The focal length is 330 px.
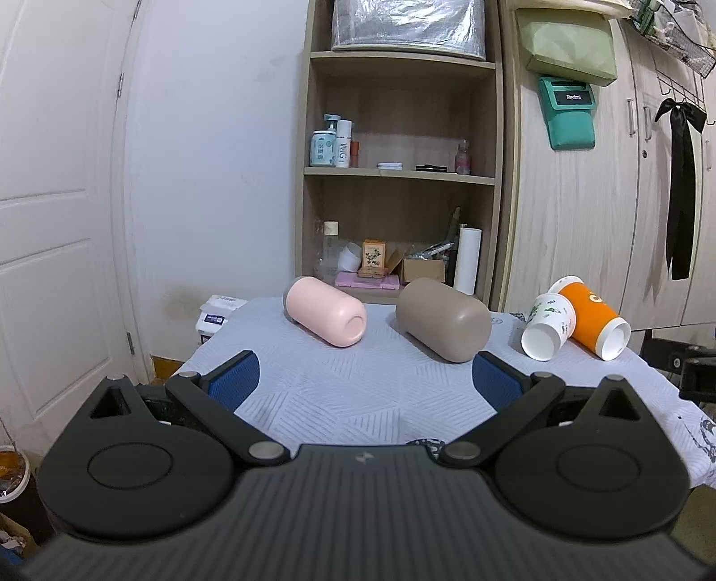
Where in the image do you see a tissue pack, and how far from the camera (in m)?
(219, 313), 0.937 m

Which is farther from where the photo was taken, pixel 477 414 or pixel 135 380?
pixel 135 380

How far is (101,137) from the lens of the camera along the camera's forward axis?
883 millimetres

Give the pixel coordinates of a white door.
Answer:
(54, 224)

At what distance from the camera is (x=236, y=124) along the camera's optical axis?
1058mm

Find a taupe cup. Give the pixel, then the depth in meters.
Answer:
[443,325], 0.340 meters

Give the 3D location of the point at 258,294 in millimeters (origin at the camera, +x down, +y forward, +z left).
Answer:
(73, 1207, 388)

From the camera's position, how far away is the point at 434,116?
3.084 feet

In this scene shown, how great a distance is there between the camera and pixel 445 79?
0.787m

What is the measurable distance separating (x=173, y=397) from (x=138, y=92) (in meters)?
1.507

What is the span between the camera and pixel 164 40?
0.946 metres

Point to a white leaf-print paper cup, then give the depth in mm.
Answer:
(548, 333), 342 mm

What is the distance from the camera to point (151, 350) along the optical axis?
1.301m

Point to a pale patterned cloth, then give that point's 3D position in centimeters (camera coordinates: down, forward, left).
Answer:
(358, 402), at (11.3, 28.0, 0.3)

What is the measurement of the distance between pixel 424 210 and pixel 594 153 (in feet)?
1.804

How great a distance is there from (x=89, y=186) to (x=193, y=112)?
48.5cm

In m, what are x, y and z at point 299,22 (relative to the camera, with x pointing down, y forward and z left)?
(-0.924, 0.945, 0.230)

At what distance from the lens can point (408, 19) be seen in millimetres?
616

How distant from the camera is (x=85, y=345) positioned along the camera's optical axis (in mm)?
895

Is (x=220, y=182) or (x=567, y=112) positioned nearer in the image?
(x=567, y=112)

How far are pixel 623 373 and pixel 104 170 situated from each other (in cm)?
154.2

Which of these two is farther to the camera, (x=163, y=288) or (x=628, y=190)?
(x=163, y=288)

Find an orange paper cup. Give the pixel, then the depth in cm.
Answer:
[595,323], 35.4 cm
